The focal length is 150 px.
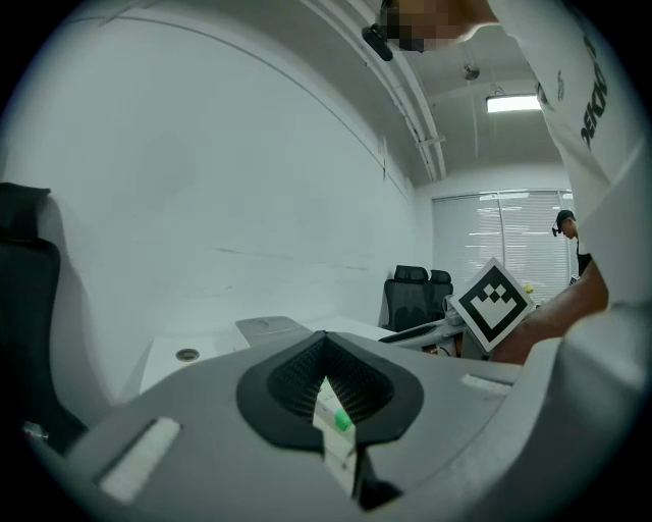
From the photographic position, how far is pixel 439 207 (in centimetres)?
218.0

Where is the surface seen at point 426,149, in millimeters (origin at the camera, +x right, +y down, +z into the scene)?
(1380, -1505, 1634)

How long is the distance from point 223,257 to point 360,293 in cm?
92.1

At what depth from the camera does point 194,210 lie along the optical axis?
409mm

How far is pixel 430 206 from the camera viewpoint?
224.5 cm

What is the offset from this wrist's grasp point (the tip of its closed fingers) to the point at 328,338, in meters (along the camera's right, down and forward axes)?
(-0.006, 0.001, -0.013)

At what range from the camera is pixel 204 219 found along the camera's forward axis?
0.436m

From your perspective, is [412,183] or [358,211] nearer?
[358,211]

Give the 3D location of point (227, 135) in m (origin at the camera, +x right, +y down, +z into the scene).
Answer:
(-0.392, -0.492, 0.451)

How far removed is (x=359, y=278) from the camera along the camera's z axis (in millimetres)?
1105

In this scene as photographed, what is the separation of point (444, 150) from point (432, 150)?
0.812m

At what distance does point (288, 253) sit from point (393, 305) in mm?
1139

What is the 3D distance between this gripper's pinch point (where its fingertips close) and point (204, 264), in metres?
0.537

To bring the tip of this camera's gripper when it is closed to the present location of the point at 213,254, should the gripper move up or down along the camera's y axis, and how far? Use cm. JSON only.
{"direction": "up", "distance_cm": 6.7}

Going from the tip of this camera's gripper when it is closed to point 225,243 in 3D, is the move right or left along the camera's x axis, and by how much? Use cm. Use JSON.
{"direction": "left", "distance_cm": 36.9}

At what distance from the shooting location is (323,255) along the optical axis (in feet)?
2.762

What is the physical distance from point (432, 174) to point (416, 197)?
485 millimetres

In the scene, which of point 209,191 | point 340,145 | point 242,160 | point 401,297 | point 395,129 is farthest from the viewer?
point 395,129

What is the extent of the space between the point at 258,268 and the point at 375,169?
1374 mm

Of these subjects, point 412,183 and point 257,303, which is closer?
point 257,303

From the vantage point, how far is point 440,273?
172.7cm

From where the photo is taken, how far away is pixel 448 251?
2.023 m

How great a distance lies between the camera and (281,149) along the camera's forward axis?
635 mm

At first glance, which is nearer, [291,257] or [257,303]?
[257,303]

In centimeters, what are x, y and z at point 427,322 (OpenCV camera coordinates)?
(96.4, 61.5, 125.0)

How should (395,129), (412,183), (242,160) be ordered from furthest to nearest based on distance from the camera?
(412,183), (395,129), (242,160)

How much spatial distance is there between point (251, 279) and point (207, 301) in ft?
0.587
